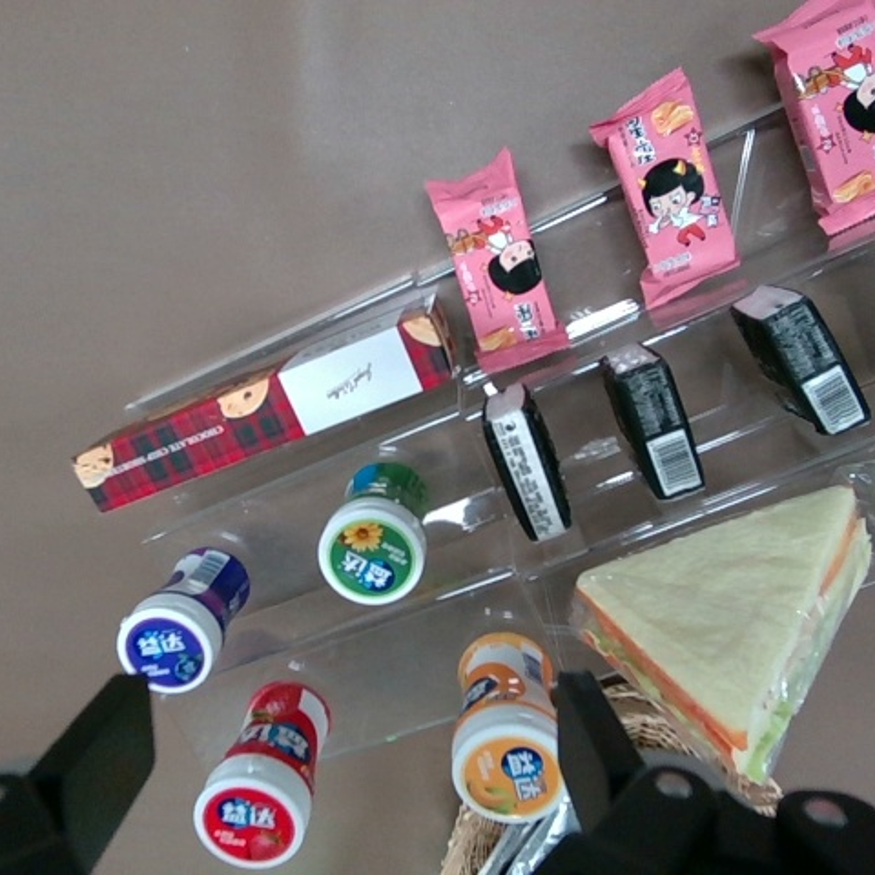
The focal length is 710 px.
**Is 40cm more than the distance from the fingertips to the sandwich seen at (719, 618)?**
yes

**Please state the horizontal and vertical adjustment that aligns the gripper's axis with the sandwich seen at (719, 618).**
right 14.6cm; down 4.5cm

